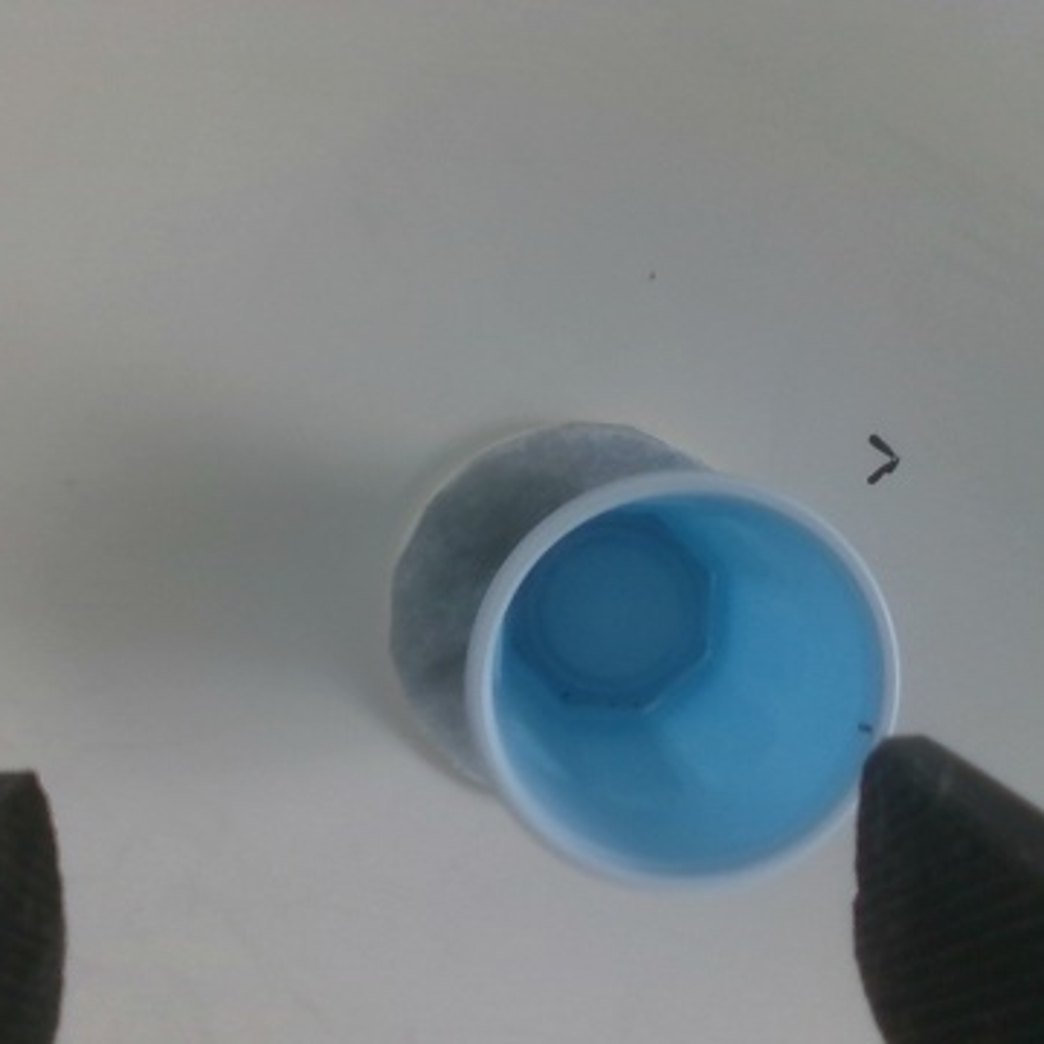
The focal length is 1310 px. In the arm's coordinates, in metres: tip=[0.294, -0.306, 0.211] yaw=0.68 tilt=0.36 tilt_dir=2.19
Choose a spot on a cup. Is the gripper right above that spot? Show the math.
Cup: at (642, 639)
Where the gripper would land: (440, 643)
Offset right in the image ≈ 0.044 m
Offset up in the image ≈ -0.001 m
Image right, in the arm's axes = (cos(yaw), sin(yaw)) = (cos(0.68), sin(0.68)) = (0.778, 0.629)
Image up, in the arm's axes = (-sin(yaw), cos(yaw)) = (-0.629, 0.778)
Move = offset right × image right + offset up × image up = 0.044 × (0.778, 0.629) + (-0.001) × (-0.629, 0.778) = (0.035, 0.027) m
New position = tip + move = (0.294, -0.306) + (0.035, 0.027) = (0.329, -0.279) m
Length of the move = √(0.035² + 0.027²) = 0.044 m
Lined up (within 0.02 m)? 0.044 ≥ 0.02, so no
